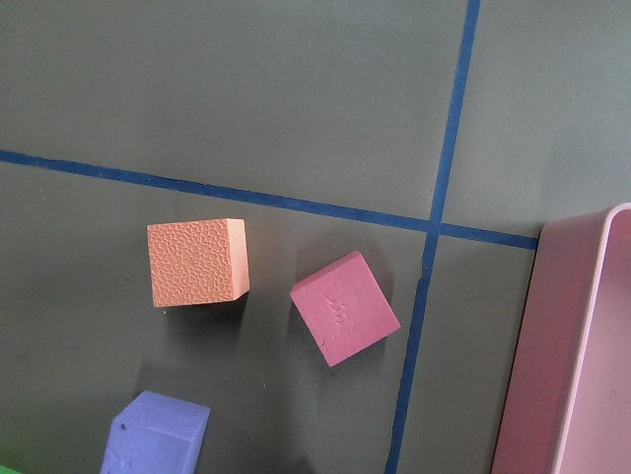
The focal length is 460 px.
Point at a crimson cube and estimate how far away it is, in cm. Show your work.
Location: (345, 308)
Edge pixels: (309, 328), (380, 288)
Span in the image = √((380 - 309)² + (328 - 288)²) = 81 px
Actual span ≈ 5.9 cm
Depth = focal length × actual span / span in the image = 460 × 5.9 / 81 = 33.5 cm
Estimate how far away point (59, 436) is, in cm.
39.8
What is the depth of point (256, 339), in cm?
39.1
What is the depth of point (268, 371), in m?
0.39
